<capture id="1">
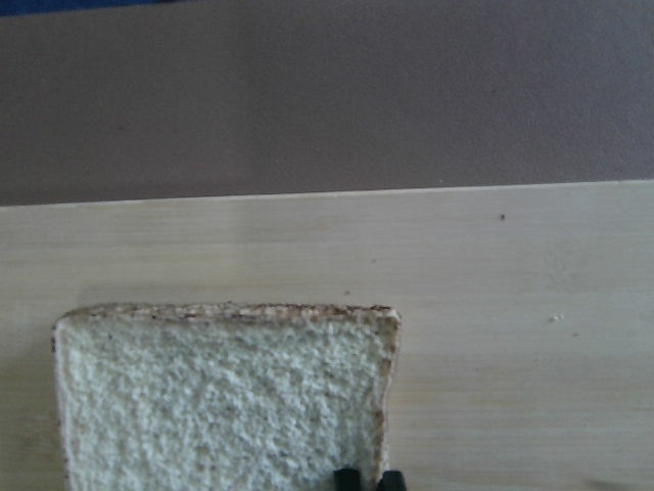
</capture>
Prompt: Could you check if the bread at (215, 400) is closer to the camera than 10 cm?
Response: No

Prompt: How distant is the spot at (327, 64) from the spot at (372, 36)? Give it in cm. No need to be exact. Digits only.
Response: 2

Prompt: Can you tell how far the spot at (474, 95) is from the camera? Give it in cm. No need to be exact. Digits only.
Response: 17

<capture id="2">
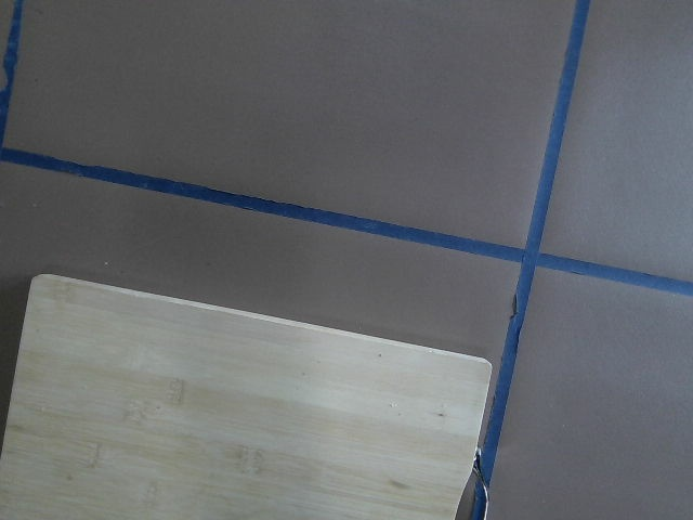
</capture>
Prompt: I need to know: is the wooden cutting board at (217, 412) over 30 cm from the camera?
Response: Yes

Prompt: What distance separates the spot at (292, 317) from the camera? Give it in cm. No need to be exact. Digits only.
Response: 37

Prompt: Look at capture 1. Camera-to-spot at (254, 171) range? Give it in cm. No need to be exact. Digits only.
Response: 17

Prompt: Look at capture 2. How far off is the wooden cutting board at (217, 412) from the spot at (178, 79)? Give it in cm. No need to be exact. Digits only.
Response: 24

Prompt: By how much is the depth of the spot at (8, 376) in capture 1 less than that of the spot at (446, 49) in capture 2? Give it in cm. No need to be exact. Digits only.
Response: 20

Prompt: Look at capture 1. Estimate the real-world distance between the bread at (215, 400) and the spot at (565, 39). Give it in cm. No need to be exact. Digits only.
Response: 17

